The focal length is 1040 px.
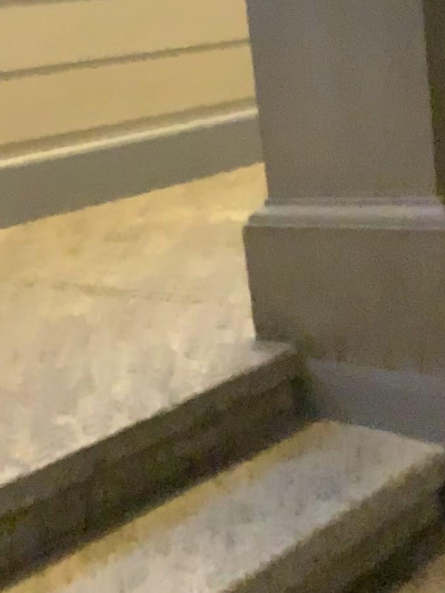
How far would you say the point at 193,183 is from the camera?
484 cm

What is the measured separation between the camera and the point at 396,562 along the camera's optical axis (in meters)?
1.87

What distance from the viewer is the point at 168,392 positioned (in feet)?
6.51

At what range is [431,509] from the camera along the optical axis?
196 cm

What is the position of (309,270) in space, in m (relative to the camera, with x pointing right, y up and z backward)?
(0.17, 0.05, -2.10)

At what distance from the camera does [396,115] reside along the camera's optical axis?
1.92 metres

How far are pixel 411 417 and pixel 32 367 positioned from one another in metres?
0.81

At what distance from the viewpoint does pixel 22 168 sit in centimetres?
444

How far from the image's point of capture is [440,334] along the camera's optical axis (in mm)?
1911

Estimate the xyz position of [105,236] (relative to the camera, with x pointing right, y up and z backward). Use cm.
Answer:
(-42, 21, -374)

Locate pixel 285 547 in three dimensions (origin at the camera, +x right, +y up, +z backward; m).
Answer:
(0.10, -0.39, -1.66)

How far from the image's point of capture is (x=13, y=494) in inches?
65.9

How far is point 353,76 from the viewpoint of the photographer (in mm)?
1957
